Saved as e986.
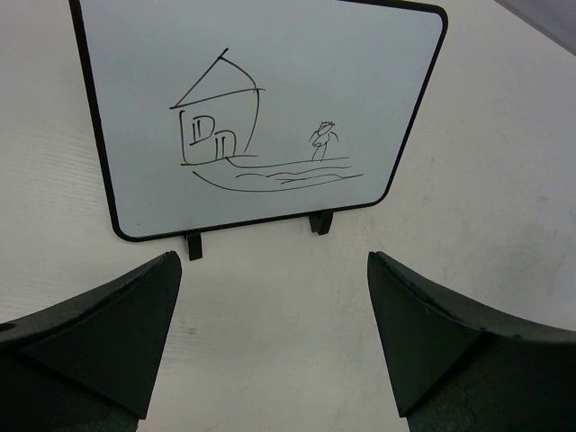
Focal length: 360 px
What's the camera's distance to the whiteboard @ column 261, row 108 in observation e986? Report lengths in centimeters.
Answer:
29.4 cm
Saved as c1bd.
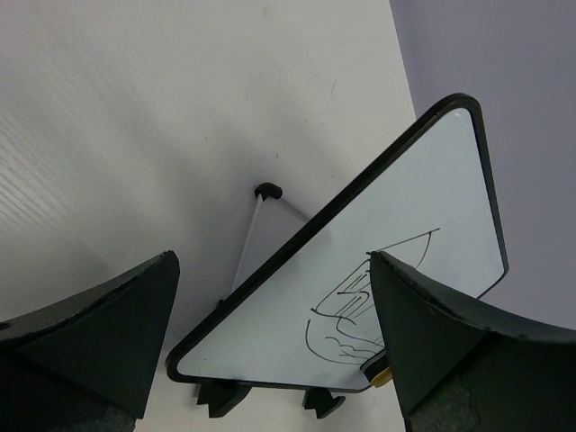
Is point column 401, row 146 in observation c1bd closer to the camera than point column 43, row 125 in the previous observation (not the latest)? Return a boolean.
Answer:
true
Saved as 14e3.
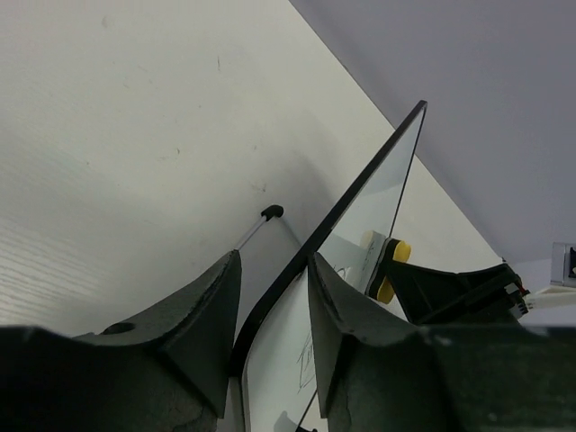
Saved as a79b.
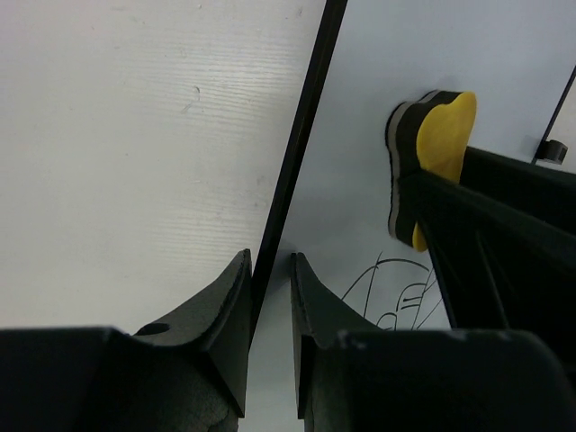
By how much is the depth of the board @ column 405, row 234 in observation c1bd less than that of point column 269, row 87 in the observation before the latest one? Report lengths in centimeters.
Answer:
18.2 cm
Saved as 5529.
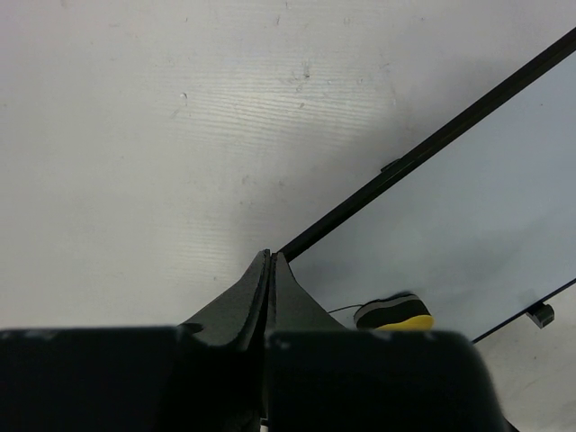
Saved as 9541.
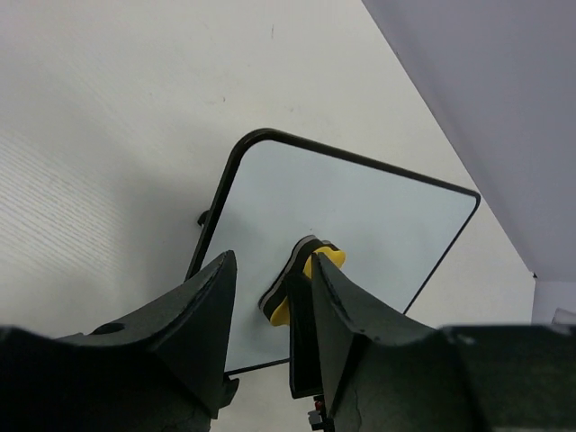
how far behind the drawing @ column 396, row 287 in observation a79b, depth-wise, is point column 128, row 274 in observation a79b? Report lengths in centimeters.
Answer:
8.7 cm
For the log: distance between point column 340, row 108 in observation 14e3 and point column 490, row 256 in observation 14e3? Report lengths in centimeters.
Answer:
61.1 cm
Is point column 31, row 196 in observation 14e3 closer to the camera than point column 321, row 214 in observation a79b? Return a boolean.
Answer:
false
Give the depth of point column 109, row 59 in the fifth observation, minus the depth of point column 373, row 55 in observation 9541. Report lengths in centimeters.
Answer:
-24.8 cm
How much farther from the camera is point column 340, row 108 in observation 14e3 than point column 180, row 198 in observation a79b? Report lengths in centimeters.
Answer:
22.2 cm
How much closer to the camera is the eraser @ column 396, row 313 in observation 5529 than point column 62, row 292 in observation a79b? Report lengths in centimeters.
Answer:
10.7 cm
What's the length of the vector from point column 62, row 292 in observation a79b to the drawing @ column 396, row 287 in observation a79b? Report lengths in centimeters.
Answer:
27.4 cm
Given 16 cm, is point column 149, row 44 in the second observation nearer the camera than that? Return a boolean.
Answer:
false
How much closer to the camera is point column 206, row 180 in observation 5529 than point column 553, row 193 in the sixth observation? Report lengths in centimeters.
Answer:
39.2 cm
